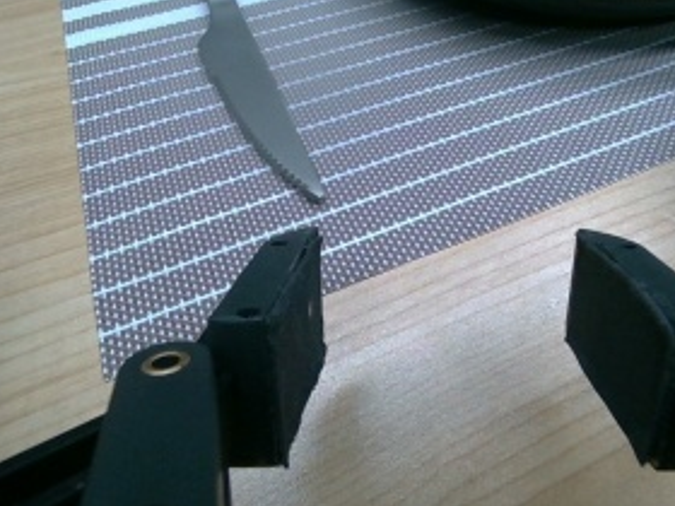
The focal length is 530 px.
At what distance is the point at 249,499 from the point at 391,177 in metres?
0.093

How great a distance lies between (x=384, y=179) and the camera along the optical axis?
155mm

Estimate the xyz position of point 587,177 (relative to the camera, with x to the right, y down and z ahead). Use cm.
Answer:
(7.4, -2.2, 14.7)

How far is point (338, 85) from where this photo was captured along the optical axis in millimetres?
184

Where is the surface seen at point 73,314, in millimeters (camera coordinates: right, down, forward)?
(-65, 15, 139)

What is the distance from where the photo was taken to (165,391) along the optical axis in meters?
0.063

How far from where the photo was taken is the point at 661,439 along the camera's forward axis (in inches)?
2.62

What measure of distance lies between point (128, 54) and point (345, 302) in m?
0.144

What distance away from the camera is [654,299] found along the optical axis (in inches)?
2.65

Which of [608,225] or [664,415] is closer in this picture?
[664,415]

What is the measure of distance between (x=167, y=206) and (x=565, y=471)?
4.90 inches

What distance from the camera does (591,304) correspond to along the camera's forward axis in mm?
84

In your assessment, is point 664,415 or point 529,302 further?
point 529,302

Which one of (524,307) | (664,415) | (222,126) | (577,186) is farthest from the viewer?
(222,126)

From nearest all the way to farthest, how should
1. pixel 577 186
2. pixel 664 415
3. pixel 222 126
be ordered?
pixel 664 415 < pixel 577 186 < pixel 222 126

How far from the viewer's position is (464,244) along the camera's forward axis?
137 mm

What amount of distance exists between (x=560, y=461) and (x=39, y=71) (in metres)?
0.220

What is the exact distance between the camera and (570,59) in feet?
0.594

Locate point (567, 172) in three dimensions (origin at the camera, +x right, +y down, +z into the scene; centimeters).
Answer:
(6.9, -2.4, 14.9)

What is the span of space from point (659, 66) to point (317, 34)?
12.8 cm

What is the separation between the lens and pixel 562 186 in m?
0.146

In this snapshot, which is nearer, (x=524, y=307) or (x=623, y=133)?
(x=524, y=307)

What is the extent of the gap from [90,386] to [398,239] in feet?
0.267
